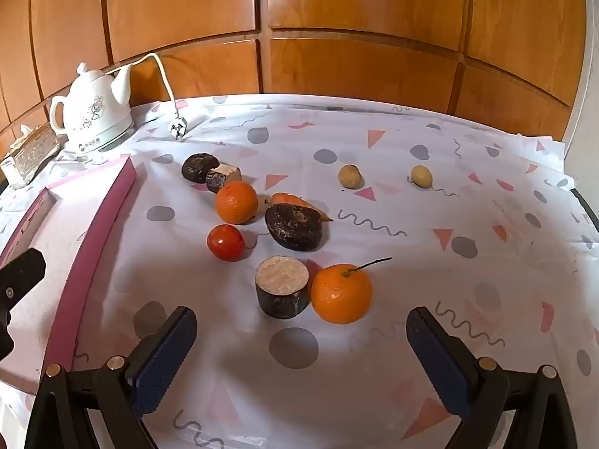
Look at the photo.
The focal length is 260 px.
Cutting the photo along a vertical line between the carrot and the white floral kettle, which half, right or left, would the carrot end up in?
right
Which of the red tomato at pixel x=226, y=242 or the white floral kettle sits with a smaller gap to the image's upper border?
the white floral kettle
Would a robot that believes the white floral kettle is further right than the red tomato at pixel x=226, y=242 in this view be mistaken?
yes
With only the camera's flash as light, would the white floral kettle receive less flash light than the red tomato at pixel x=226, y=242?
yes
